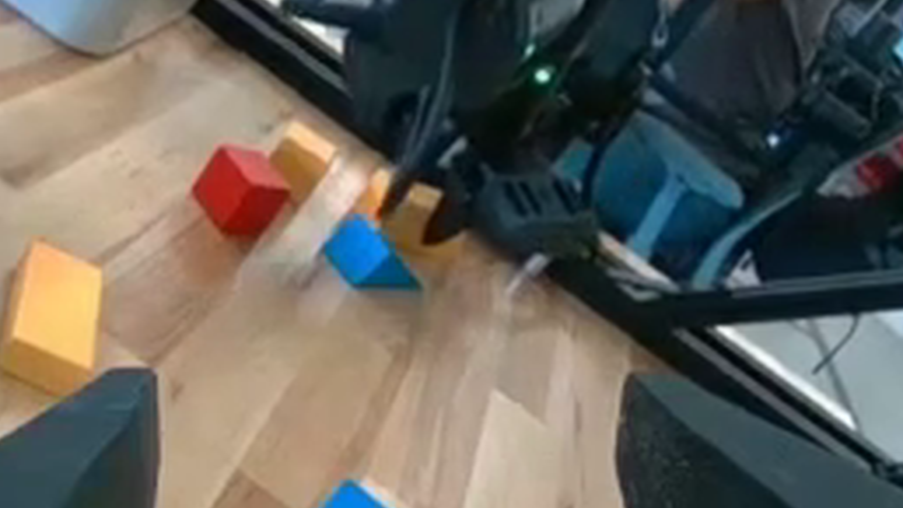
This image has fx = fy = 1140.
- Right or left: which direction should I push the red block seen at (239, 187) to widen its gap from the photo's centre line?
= left
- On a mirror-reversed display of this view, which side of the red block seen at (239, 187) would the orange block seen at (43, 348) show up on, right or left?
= right
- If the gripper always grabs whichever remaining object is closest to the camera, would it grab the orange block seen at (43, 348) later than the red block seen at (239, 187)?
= no
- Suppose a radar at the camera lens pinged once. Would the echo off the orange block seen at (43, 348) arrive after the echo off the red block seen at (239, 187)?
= no
